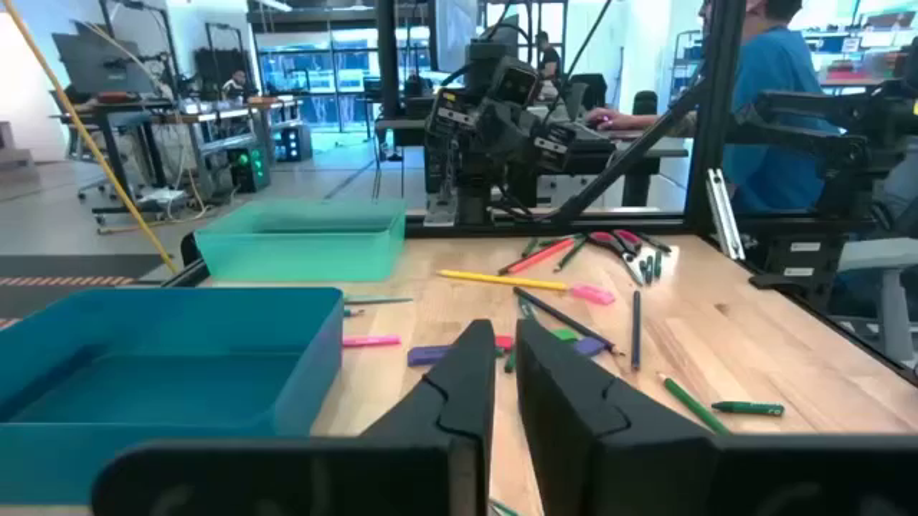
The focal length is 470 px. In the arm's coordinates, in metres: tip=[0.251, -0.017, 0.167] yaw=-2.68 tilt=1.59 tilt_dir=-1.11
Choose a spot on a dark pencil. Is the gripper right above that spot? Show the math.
Dark pencil: pixel (521, 293)
Going straight down, the gripper lands: below the image
Offset right in the image ≈ 0.055 m
Offset up in the image ≈ 0.414 m
Image right, in the arm's axes = (cos(yaw), sin(yaw)) = (cos(-2.68), sin(-2.68)) = (-0.895, -0.445)
Image up, in the arm's axes = (-sin(yaw), cos(yaw)) = (0.445, -0.895)
Move = offset right × image right + offset up × image up = 0.055 × (-0.895, -0.445) + 0.414 × (0.445, -0.895) = (0.135, -0.395) m
Goal = tip + move = (0.251, -0.017) + (0.135, -0.395) = (0.386, -0.412) m
Distance to move = √(0.135² + (-0.395)²) = 0.417 m
Lined up (within 0.02 m)? 0.417 ≥ 0.02, so no
